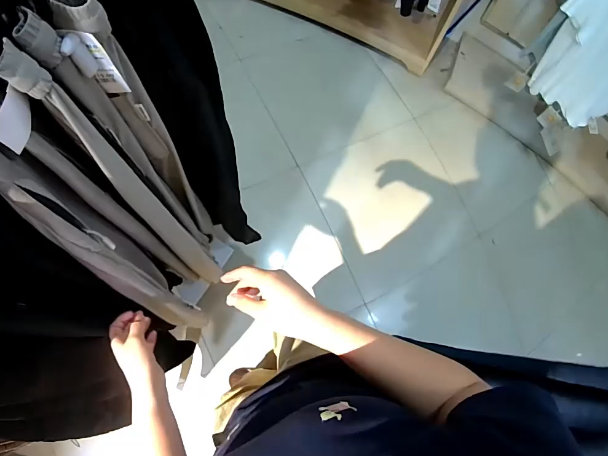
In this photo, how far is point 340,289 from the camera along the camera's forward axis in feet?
4.674

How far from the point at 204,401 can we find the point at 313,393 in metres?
0.988

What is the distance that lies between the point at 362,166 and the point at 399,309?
57.3cm

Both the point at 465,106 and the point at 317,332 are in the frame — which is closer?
the point at 317,332

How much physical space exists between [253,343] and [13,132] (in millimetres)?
1188

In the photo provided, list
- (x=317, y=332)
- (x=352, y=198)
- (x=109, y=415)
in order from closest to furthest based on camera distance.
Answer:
(x=317, y=332)
(x=109, y=415)
(x=352, y=198)

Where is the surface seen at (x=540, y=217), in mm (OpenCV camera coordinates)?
(1106, -25, 1500)

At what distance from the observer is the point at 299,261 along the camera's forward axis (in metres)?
1.403

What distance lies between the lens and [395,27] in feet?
5.070

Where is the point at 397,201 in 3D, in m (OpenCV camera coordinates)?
(0.373, -0.100, 1.473)

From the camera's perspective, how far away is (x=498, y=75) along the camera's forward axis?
1.474 m

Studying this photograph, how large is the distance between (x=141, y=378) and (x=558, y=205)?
1846 millimetres

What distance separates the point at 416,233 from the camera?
4.906ft

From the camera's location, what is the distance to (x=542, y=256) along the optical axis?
1.423 metres

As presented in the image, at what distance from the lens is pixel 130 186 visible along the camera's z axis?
0.399 m

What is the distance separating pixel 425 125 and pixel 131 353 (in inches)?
57.86

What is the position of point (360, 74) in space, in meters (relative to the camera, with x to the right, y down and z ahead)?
(0.266, -0.653, 1.537)

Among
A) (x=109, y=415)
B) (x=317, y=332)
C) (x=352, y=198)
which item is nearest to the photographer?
(x=317, y=332)

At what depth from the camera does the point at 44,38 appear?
193 mm

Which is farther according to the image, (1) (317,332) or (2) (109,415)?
(2) (109,415)

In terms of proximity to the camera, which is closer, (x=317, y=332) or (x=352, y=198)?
(x=317, y=332)

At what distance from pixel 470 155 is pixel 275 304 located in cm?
144.3

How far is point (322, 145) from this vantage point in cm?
150.2
